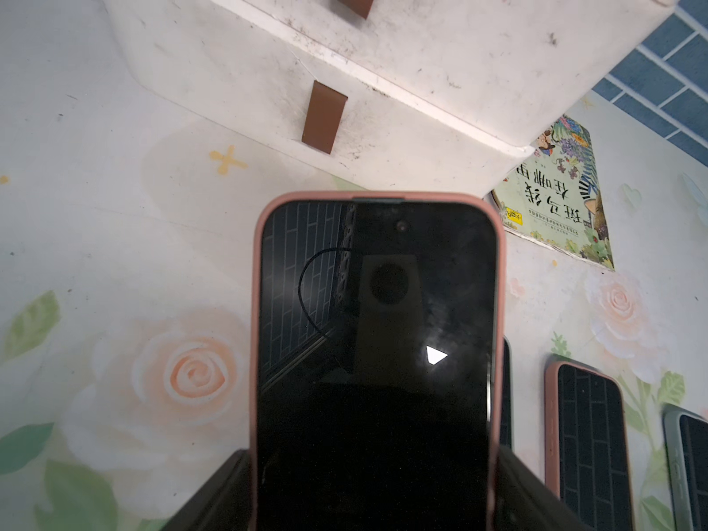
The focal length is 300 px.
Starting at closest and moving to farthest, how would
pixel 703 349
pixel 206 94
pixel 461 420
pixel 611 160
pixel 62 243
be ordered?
pixel 461 420 → pixel 62 243 → pixel 206 94 → pixel 703 349 → pixel 611 160

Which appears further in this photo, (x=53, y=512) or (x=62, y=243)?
(x=62, y=243)

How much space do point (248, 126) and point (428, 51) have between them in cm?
12.5

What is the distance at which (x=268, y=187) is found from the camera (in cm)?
21.2

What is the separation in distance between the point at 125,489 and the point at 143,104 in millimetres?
208

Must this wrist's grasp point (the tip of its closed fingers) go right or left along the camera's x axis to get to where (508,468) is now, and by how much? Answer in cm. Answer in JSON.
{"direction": "right", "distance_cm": 3.6}

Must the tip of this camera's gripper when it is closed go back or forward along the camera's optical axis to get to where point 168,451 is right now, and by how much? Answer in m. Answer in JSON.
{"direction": "forward", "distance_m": 0.056}

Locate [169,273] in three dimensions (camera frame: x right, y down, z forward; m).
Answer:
(-0.104, 0.005, 0.176)

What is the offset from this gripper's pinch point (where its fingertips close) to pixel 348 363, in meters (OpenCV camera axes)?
(-0.007, -0.032, -0.014)

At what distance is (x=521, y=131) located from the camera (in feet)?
0.59

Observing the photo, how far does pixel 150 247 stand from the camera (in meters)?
0.18

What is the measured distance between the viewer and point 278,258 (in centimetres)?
8.0

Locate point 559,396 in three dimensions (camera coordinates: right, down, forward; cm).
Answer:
(15.9, 9.5, 21.5)

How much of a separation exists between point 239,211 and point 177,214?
0.03 metres

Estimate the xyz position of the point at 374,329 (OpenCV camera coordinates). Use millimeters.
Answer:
(6, 16, 78)

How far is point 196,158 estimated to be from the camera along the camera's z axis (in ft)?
0.67

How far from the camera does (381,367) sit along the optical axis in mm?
78

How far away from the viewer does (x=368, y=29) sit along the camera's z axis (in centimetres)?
15.4

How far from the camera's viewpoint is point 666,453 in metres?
0.24

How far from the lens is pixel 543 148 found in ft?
1.07

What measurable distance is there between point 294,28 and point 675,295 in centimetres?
46.2

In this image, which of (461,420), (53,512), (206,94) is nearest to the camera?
(461,420)

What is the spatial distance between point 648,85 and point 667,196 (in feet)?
0.51

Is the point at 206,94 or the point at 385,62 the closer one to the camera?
the point at 385,62

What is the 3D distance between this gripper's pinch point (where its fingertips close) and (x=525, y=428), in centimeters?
18.0

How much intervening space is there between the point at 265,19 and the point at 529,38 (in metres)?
0.13

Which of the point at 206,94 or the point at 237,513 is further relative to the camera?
the point at 206,94
